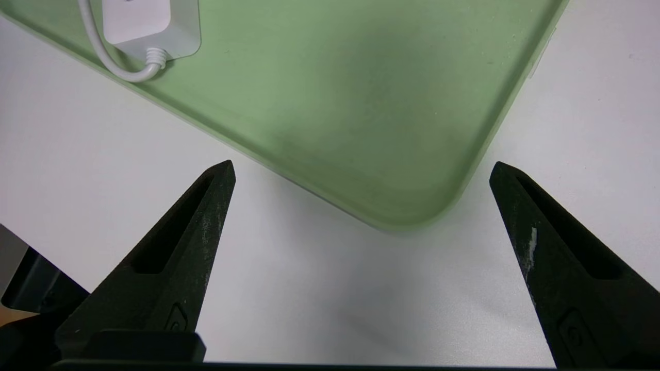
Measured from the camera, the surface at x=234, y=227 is 21.4 centimeters away.
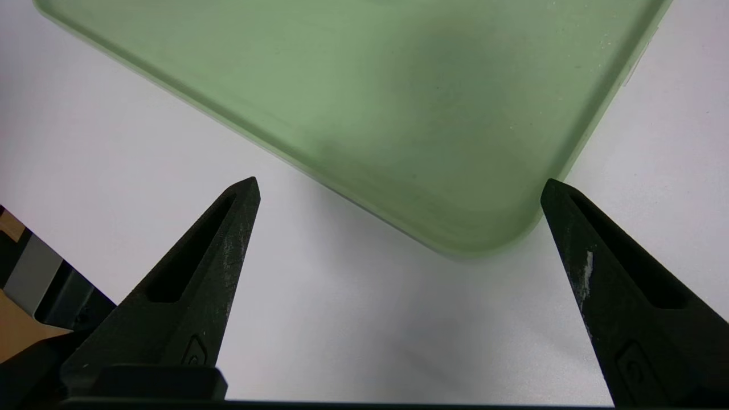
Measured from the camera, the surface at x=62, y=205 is 26.3 centimeters away.
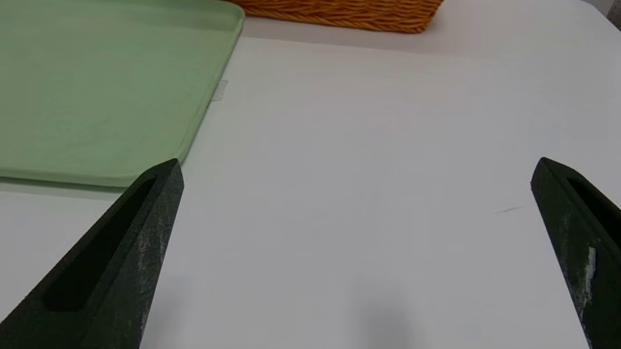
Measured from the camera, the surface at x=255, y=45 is 40.4 centimeters away.
